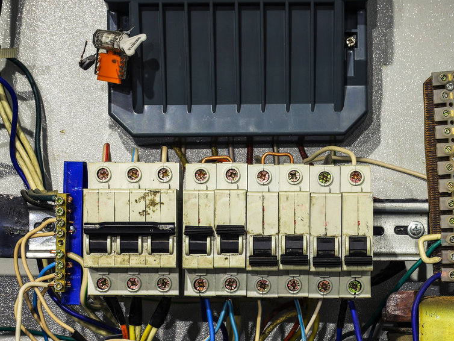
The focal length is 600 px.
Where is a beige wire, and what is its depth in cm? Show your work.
Position in the image: (383, 165)
Edge pixels: (332, 156), (426, 176)
Apparent size = sqrt((426 - 332)**2 + (176 - 156)**2) = 96 px
Actual size ~ 6.1 cm
Depth = focal length * actual size / apparent size = 600 * 6.1 / 96 = 38.1 cm
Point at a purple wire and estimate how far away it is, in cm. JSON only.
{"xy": [412, 327], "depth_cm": 34.0}
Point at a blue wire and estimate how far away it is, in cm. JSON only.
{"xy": [14, 119], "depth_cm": 38.3}
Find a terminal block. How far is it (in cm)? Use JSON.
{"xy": [453, 174], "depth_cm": 33.9}
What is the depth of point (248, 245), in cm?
33.6
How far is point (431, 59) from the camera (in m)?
0.402
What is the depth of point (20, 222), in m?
0.357
